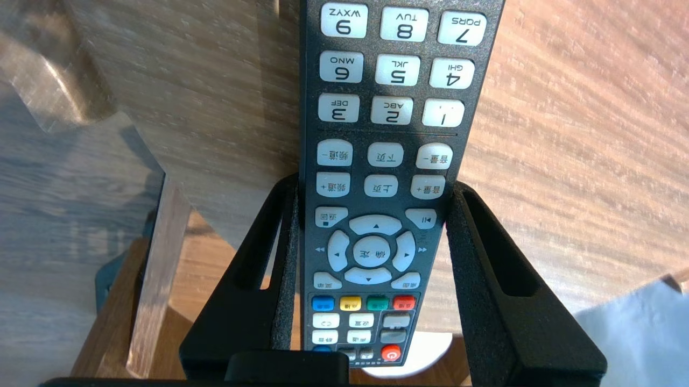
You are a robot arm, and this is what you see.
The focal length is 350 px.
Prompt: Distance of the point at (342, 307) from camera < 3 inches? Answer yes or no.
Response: No

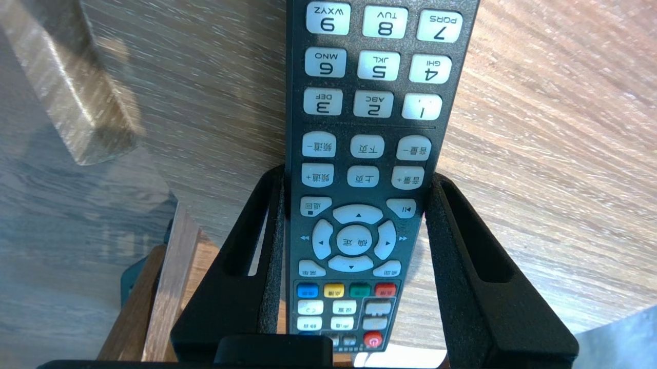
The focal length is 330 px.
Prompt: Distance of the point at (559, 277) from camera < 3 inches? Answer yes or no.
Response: No

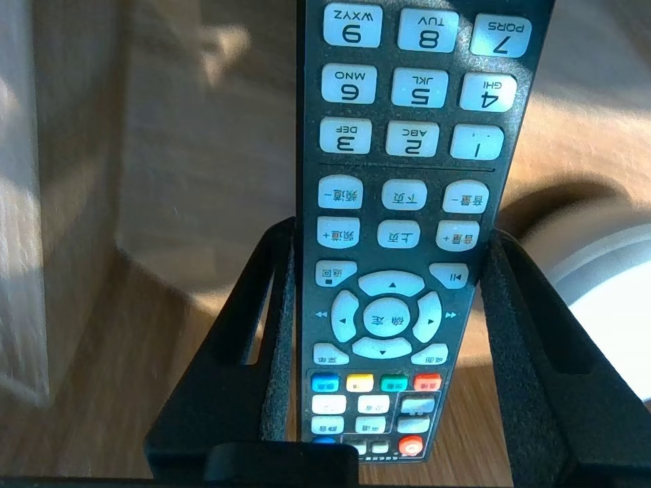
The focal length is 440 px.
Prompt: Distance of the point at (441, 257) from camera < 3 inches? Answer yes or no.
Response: No

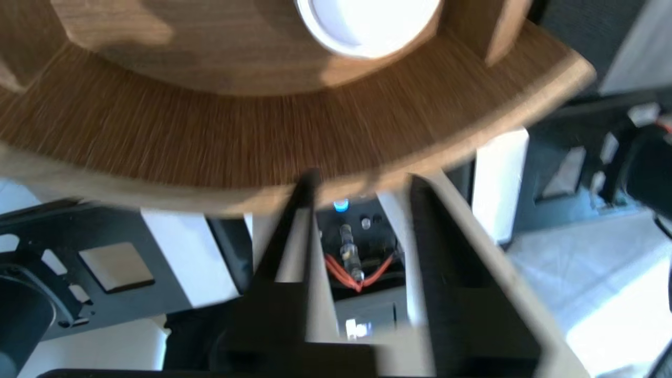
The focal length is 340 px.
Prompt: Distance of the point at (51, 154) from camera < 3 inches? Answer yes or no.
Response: No

